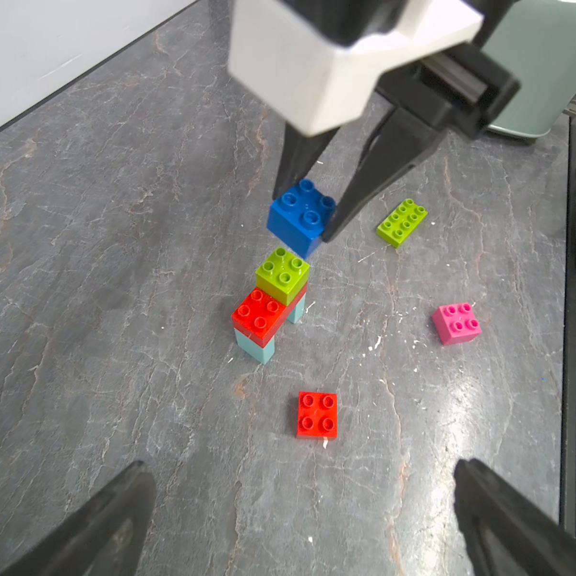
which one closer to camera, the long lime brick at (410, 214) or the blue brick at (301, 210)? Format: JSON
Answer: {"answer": "blue brick"}
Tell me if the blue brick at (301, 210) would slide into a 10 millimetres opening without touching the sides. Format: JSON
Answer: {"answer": false}
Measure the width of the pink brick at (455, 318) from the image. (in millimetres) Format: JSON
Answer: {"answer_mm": 38}
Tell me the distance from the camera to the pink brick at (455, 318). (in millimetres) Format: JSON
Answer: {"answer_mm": 310}
